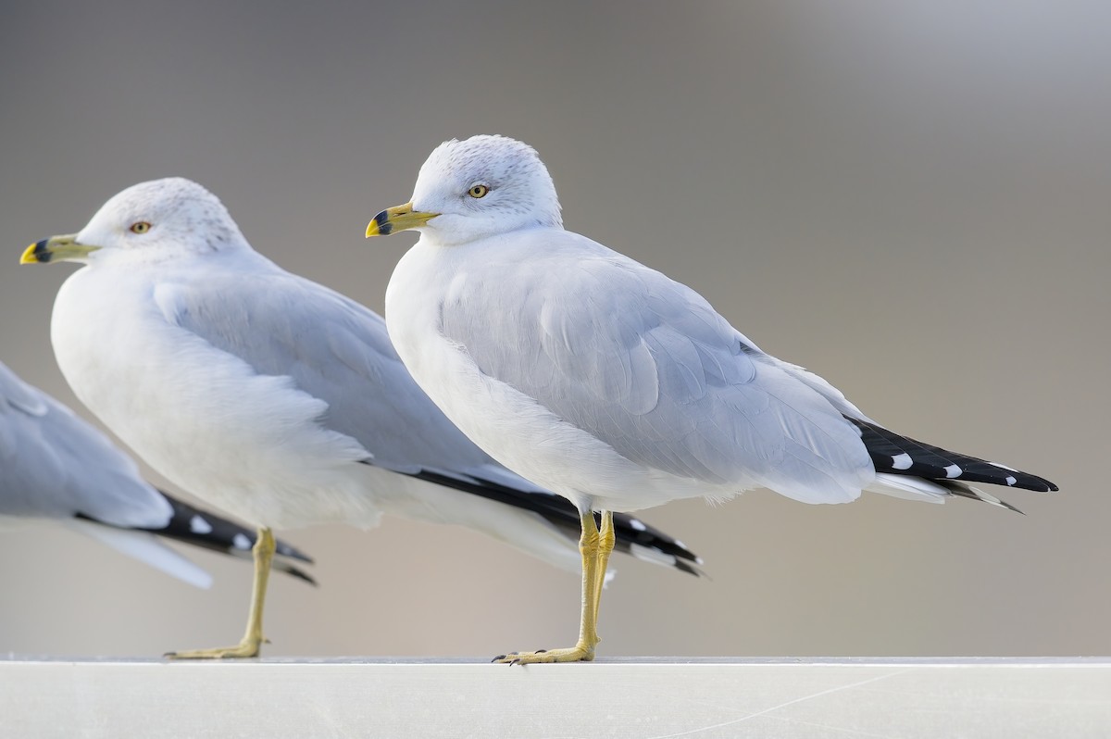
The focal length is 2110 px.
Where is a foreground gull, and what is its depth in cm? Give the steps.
Location: (617, 369)
Opposite edges: (367, 230), (1000, 502)
Size in the image = √((1000 - 367)² + (502 - 230)²) = 689 px
True size ≈ 42.0 cm
Depth = focal length × true size / size in the image = 2110 × 42.0 / 689 = 128.6 cm
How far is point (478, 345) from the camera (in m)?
1.29
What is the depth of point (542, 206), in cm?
137.7
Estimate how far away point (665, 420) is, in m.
1.27
